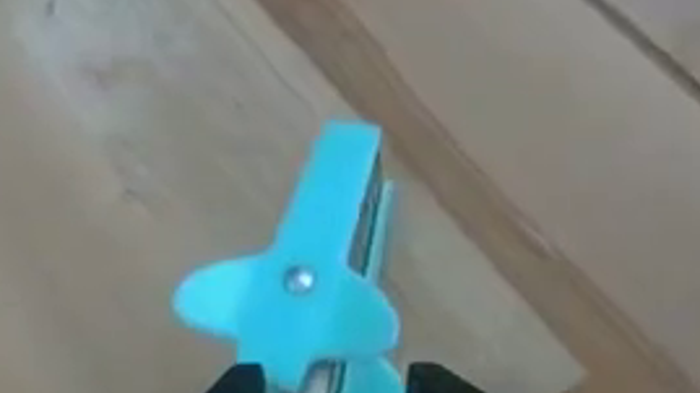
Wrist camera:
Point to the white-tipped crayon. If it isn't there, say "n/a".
n/a

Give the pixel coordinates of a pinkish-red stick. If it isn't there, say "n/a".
n/a

Guess how far the spot at (32, 266) is from the lens.
I'd estimate 168 mm.

What's the distance from my viewpoint to the teal staple remover? If it isn't there, say "n/a".
Maybe 138 mm.

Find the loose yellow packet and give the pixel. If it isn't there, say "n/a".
n/a

